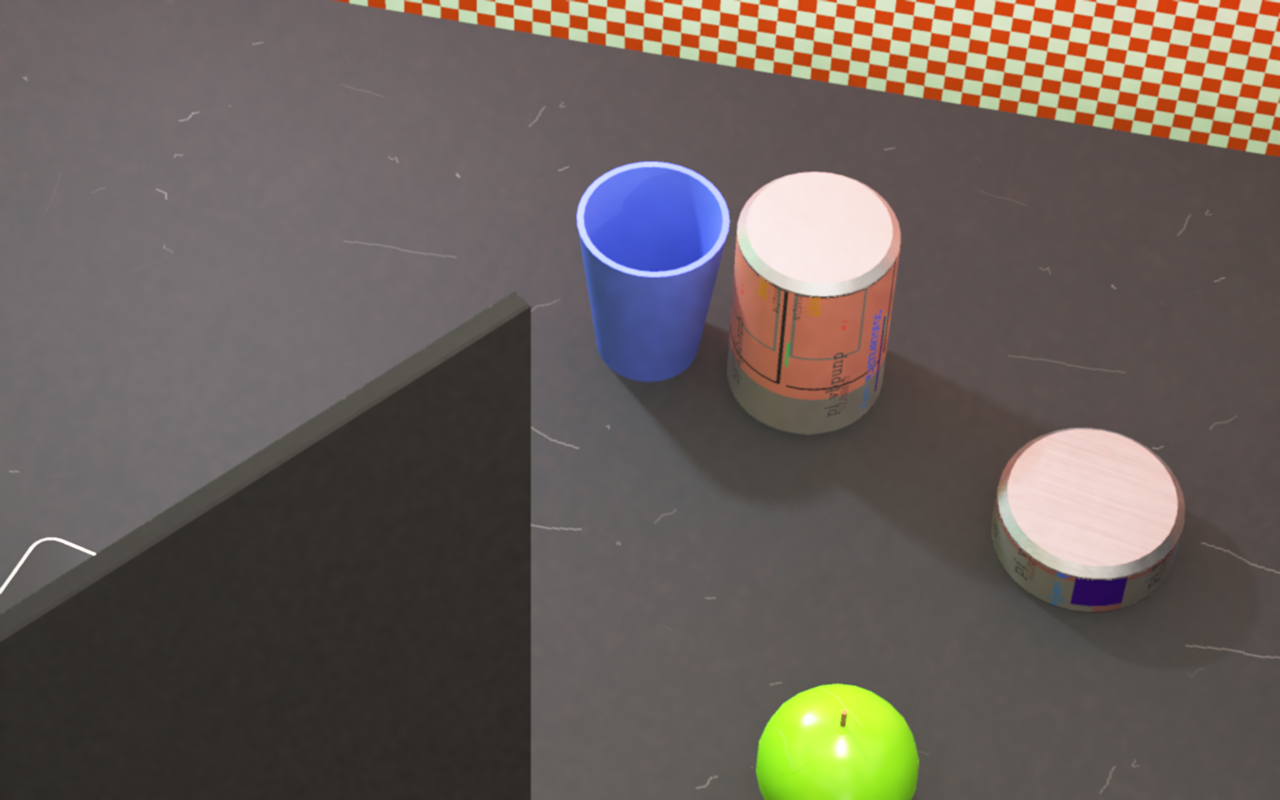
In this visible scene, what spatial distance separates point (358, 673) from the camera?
44.05 inches

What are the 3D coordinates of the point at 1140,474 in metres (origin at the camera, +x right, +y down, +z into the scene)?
(0.228, 0.034, 1.549)

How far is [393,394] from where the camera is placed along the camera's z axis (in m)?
1.023

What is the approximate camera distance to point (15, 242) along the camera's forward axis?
1663 millimetres

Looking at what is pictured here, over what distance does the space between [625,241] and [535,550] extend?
16.0 centimetres

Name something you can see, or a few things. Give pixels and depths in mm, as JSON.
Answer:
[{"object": "cup", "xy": [651, 238], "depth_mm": 1615}]

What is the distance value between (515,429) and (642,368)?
52.5 centimetres

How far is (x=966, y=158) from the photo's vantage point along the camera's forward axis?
171.3 cm

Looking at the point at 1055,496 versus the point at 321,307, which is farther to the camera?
the point at 321,307

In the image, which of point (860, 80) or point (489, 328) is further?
point (860, 80)

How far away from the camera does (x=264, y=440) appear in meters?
1.592

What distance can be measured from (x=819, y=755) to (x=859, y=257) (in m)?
0.238

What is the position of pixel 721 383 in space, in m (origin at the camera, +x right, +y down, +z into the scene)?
(0.039, -0.008, 1.620)

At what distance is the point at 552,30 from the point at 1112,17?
310 mm

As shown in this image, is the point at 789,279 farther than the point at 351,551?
Yes

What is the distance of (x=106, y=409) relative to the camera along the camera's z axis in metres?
1.601

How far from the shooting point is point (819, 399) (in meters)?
1.576

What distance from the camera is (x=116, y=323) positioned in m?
1.633
